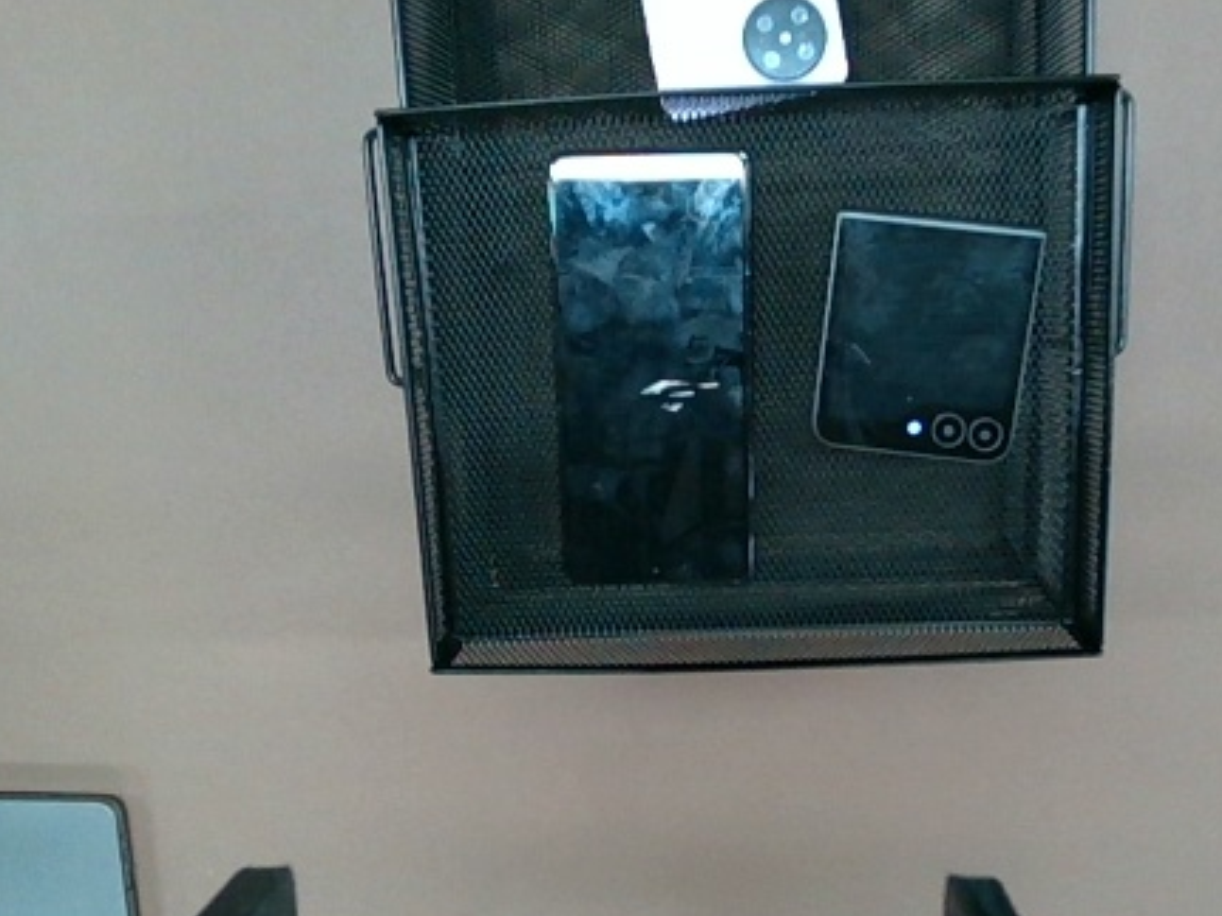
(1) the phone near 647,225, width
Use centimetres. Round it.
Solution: 7 cm
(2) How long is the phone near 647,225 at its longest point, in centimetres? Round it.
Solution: 15 cm
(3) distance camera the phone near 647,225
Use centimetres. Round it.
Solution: 38 cm
